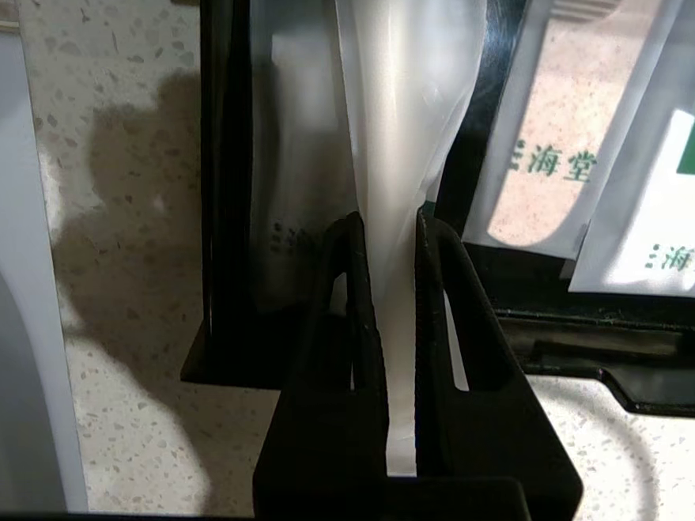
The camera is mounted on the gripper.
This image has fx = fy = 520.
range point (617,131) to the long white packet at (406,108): 7 cm
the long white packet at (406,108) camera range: 12 cm
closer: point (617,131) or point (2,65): Point (617,131)
